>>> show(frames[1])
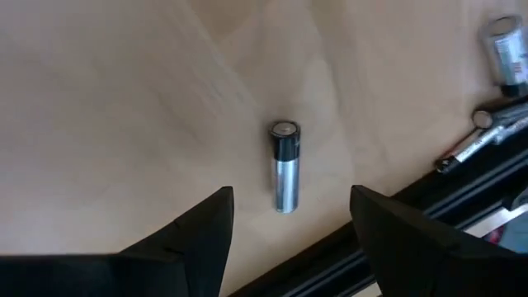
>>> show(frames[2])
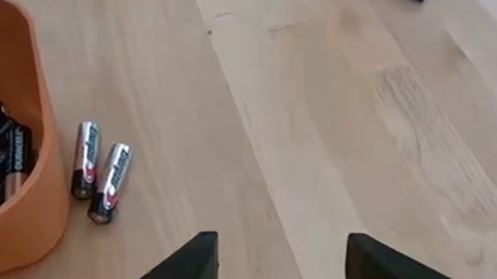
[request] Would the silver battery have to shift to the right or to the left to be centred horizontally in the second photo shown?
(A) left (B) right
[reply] B
